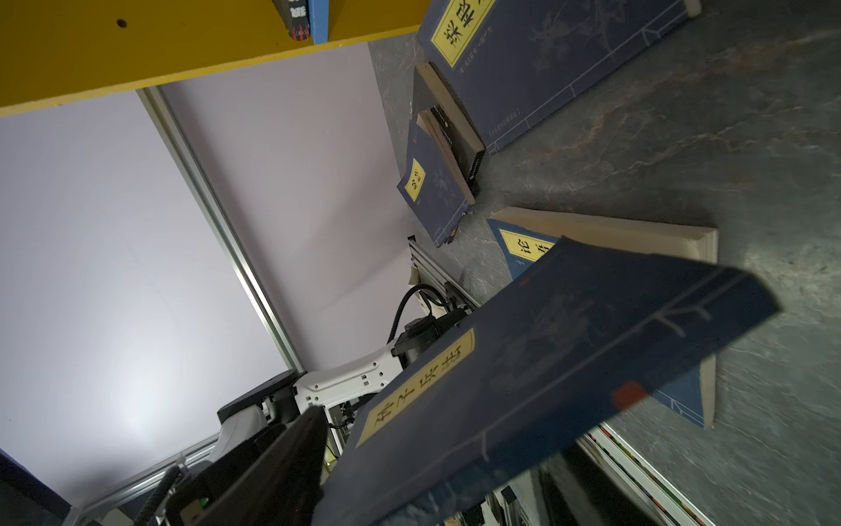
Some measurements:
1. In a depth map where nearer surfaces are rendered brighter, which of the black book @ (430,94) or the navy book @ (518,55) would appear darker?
the black book
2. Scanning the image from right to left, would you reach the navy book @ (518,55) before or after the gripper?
before
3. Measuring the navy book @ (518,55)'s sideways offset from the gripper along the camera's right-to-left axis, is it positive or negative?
negative
